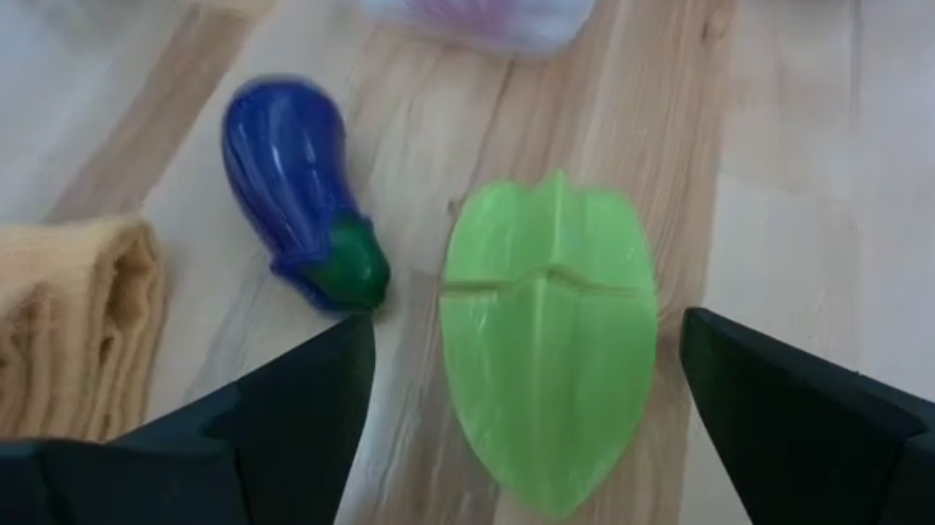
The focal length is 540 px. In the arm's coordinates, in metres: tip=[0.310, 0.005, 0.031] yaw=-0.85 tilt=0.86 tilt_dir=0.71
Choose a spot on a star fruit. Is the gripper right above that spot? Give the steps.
Star fruit: at (548, 336)
Where the gripper would land: (525, 337)
Gap right in the picture ≈ 0.005 m
Gap up in the picture ≈ 0.000 m
Picture right, in the arm's axes = (cos(yaw), sin(yaw)) = (cos(-0.85), sin(-0.85)) = (0.660, -0.751)
Picture up, in the arm's axes = (-sin(yaw), cos(yaw)) = (0.751, 0.660)
Move = gap right * picture right + gap up * picture up = 0.005 * (0.660, -0.751) + 0.000 * (0.751, 0.660) = (0.003, -0.004) m
Target = tip + move = (0.310, 0.005) + (0.003, -0.004) = (0.313, 0.001) m
Distance to move = sqrt(0.003^2 + (-0.004)^2) = 0.005 m
Lined up (within 0.02 m)? 0.005 < 0.02, so yes
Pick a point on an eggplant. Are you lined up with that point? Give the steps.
Eggplant: at (298, 188)
Where the gripper would land: (525, 337)
Gap right in the picture ≈ -0.057 m
Gap up in the picture ≈ 0.045 m
Picture right, in the arm's axes = (cos(yaw), sin(yaw)) = (cos(-0.85), sin(-0.85)) = (0.660, -0.751)
Picture up, in the arm's axes = (-sin(yaw), cos(yaw)) = (0.751, 0.660)
Move = gap right * picture right + gap up * picture up = -0.057 * (0.660, -0.751) + 0.045 * (0.751, 0.660) = (-0.004, 0.073) m
Target = tip + move = (0.310, 0.005) + (-0.004, 0.073) = (0.306, 0.078) m
Distance to move = sqrt((-0.004)^2 + 0.073^2) = 0.073 m
Lined up (within 0.02 m)? 0.073 >= 0.02, so no
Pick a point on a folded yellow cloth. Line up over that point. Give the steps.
Folded yellow cloth: at (43, 320)
Where the gripper would land: (525, 337)
Gap right in the picture ≈ -0.112 m
Gap up in the picture ≈ 0.008 m
Picture right, in the arm's axes = (cos(yaw), sin(yaw)) = (cos(-0.85), sin(-0.85)) = (0.660, -0.751)
Picture up, in the arm's axes = (-sin(yaw), cos(yaw)) = (0.751, 0.660)
Move = gap right * picture right + gap up * picture up = -0.112 * (0.660, -0.751) + 0.008 * (0.751, 0.660) = (-0.068, 0.089) m
Target = tip + move = (0.310, 0.005) + (-0.068, 0.089) = (0.242, 0.094) m
Distance to move = sqrt((-0.068)^2 + 0.089^2) = 0.112 m
Lined up before the move (within 0.02 m)? 0.112 >= 0.02, so no
